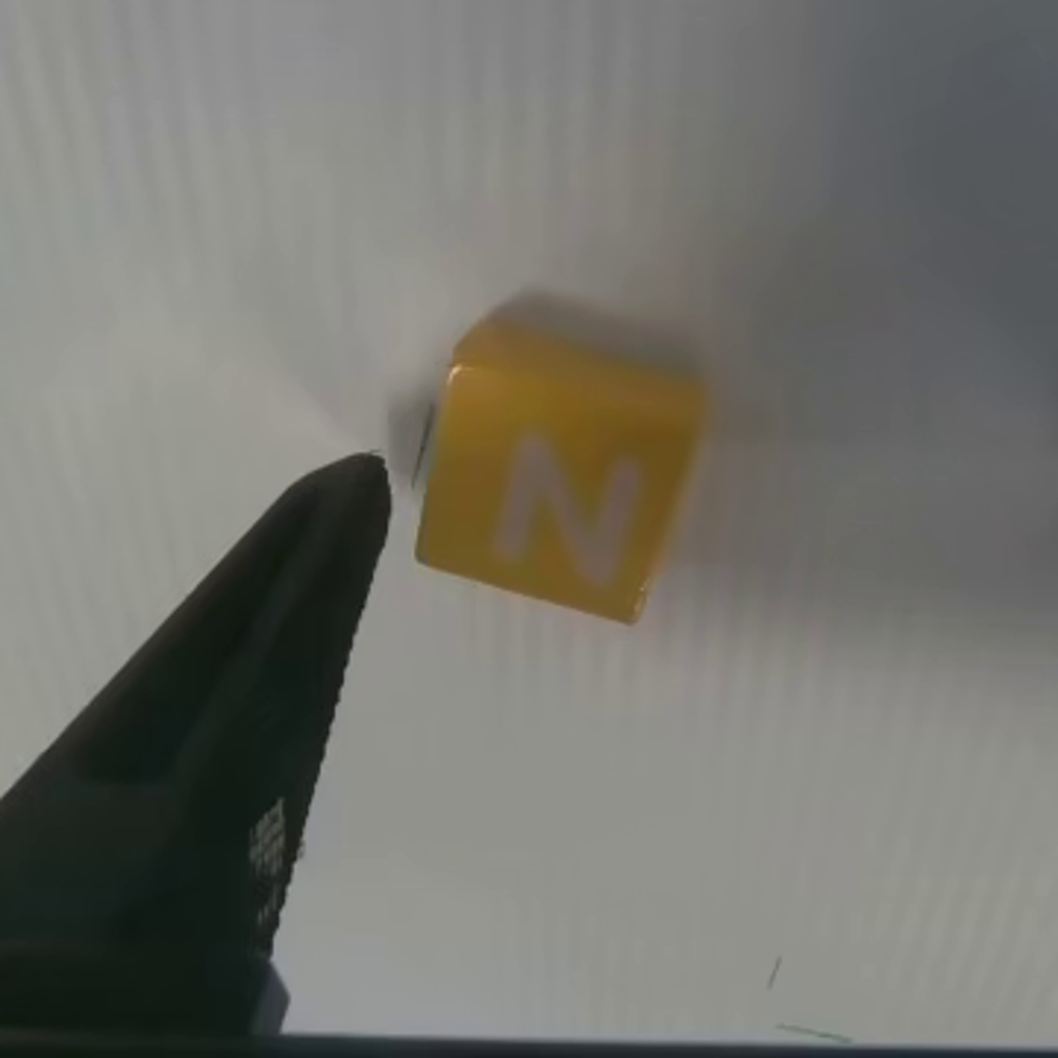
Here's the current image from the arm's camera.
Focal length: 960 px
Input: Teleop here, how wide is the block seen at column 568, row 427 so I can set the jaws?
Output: 3.0 centimeters
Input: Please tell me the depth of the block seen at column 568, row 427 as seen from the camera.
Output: 10.8 centimeters
